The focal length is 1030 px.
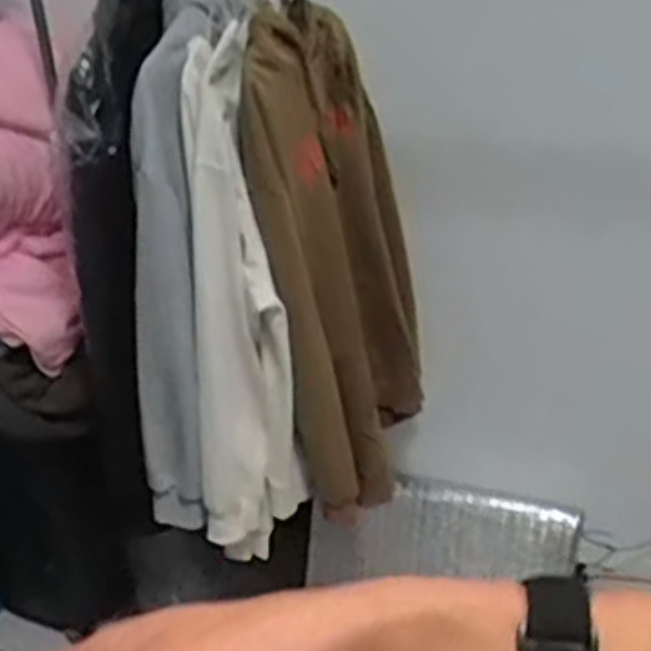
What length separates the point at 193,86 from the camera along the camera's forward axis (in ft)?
4.55

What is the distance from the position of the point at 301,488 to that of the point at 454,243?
468mm

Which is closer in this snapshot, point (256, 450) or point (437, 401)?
point (256, 450)

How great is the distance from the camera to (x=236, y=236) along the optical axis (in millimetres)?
1429

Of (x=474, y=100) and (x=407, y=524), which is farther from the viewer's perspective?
(x=407, y=524)

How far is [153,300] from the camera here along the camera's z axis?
1.49m

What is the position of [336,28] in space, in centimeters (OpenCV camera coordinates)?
(1.6, -44.4, 158.2)

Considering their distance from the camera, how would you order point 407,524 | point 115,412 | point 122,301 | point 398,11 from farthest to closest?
point 407,524 → point 115,412 → point 122,301 → point 398,11

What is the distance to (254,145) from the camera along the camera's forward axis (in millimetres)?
1398

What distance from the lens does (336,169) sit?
60.98 inches

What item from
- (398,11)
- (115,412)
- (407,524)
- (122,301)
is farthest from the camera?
(407,524)

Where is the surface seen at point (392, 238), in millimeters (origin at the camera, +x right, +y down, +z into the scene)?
(114, -147, 1771)

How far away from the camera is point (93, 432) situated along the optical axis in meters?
1.83

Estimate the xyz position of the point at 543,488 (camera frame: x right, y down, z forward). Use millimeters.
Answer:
(416, 312, 1965)

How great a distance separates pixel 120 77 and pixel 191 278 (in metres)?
0.30

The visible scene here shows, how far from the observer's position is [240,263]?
144.3cm

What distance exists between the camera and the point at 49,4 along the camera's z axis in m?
1.67

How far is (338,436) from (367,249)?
0.33 m

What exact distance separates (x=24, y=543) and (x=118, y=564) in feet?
0.62

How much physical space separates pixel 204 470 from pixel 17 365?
418 mm

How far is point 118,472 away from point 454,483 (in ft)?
2.09

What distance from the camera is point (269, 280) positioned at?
4.754 ft

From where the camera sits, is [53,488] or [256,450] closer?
[256,450]
